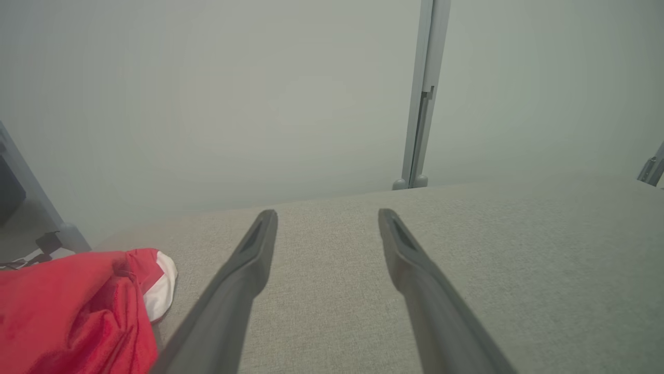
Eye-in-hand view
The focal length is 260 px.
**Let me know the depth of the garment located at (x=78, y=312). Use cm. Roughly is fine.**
Roughly 19 cm.

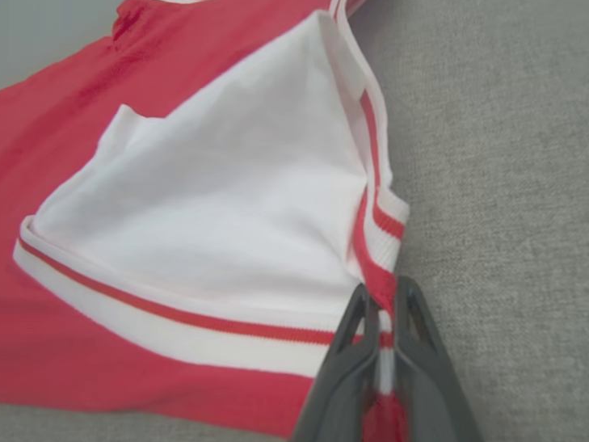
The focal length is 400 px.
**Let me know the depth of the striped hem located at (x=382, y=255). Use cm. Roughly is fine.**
Roughly 10 cm.

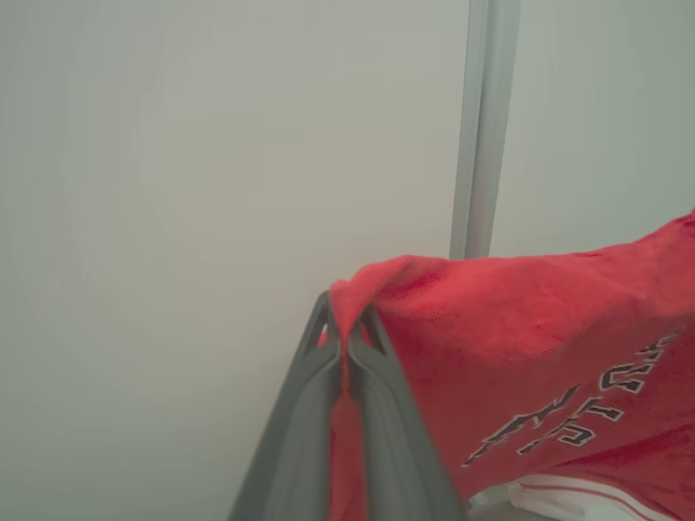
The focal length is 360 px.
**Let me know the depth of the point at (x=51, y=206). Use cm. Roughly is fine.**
Roughly 31 cm.

